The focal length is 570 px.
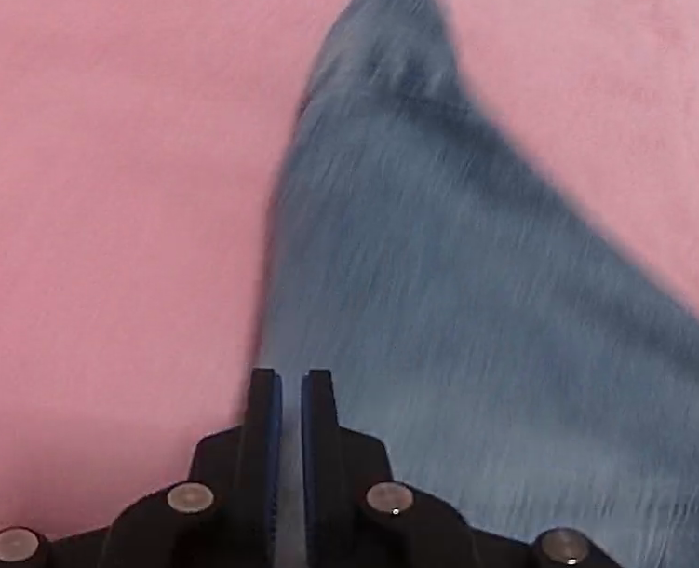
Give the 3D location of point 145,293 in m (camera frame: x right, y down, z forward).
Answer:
(-0.067, 0.004, 0.181)

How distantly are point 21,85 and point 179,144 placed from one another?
69 mm

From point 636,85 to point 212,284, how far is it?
0.266m

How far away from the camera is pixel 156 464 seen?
0.167 meters

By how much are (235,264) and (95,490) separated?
3.50 inches

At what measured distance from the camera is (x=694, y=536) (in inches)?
8.00

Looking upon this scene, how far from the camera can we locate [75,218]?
17.9cm

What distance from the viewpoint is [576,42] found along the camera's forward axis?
28.6cm

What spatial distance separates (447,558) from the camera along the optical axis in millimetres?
73

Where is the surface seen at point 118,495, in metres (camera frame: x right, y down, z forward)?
(-0.070, 0.067, 0.160)

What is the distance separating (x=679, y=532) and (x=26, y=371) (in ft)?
0.859

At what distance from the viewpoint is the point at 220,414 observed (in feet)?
0.585

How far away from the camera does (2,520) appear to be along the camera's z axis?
146 mm

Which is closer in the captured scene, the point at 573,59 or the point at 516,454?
the point at 516,454

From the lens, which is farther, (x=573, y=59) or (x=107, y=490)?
(x=573, y=59)

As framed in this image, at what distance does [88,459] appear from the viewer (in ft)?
0.527

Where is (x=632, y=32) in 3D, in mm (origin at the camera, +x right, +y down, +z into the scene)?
(188, -158, 315)

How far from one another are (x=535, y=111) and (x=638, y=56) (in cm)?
11.9

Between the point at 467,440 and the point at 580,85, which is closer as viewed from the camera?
the point at 467,440

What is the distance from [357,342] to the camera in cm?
17.4

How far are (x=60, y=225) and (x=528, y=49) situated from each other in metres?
0.236
